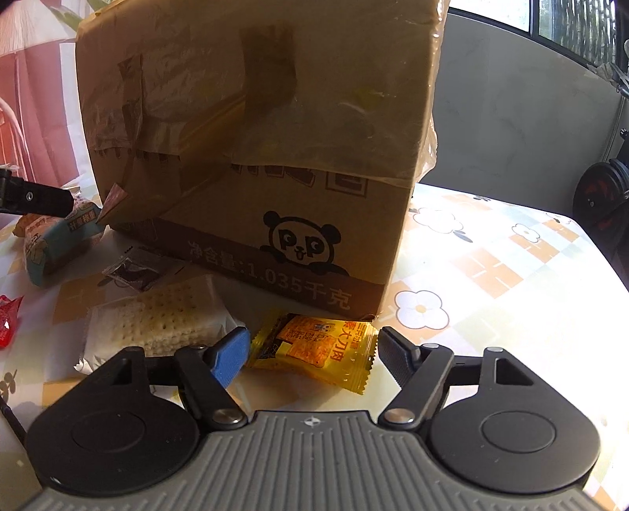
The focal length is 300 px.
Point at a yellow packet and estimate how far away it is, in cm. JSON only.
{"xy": [335, 352], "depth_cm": 13.8}
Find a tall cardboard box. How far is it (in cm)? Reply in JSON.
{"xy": [263, 140], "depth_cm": 13.2}
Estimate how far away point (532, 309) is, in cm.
19.0
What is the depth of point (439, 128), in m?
1.219
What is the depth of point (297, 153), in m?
0.131
